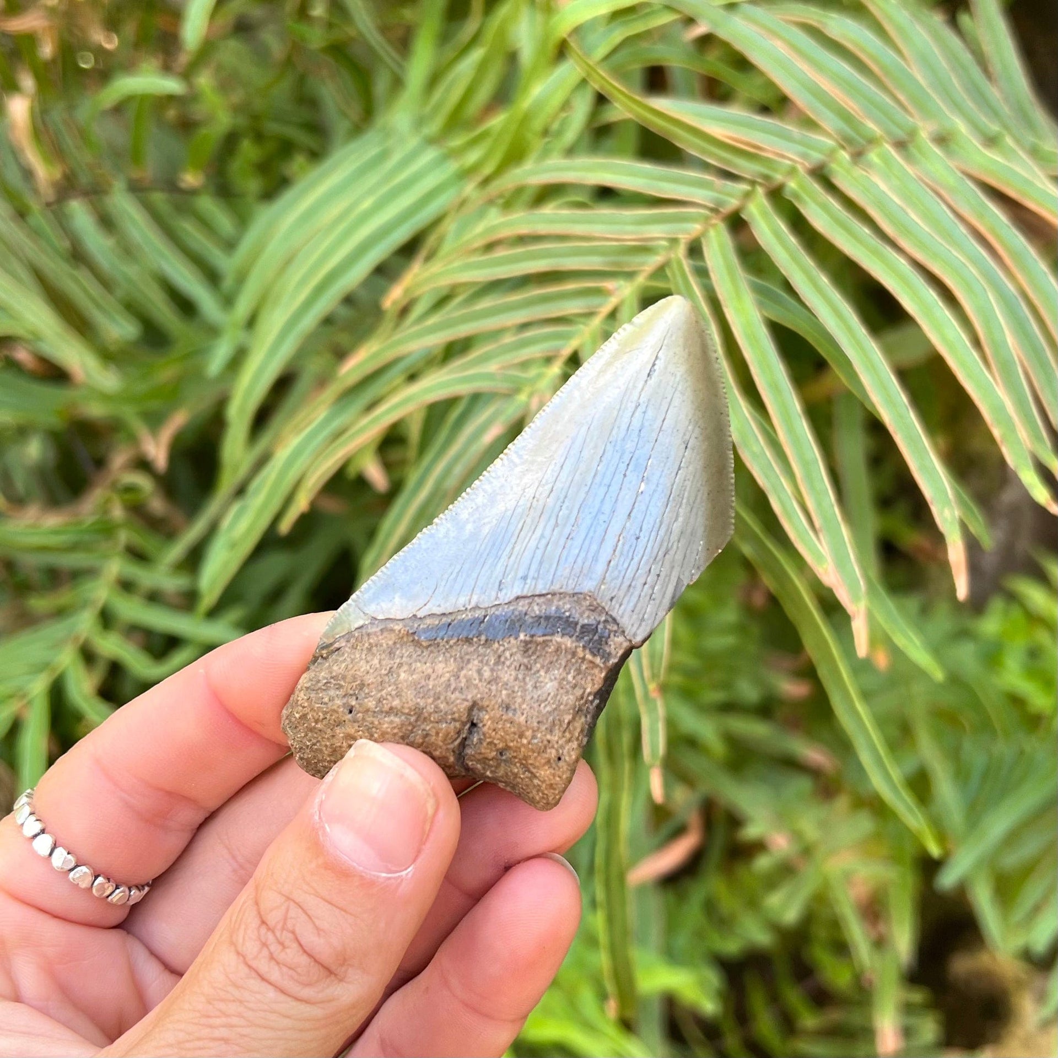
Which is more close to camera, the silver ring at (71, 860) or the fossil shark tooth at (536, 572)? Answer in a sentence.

Out of the silver ring at (71, 860) and the fossil shark tooth at (536, 572), closest to the camera is the fossil shark tooth.

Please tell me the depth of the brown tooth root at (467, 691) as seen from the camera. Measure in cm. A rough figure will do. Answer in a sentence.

The estimated depth of the brown tooth root at (467, 691) from the camera is 19 centimetres.

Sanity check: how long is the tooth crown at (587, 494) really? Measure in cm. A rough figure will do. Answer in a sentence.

The maximum extent of the tooth crown at (587, 494) is roughly 6 centimetres.

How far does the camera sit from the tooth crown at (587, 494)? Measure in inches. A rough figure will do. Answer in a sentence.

From the viewpoint of this photo, the tooth crown at (587, 494) is 8 inches away.

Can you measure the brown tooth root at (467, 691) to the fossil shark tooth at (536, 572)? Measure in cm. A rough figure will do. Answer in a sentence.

The brown tooth root at (467, 691) and the fossil shark tooth at (536, 572) sit about 2 centimetres from each other.

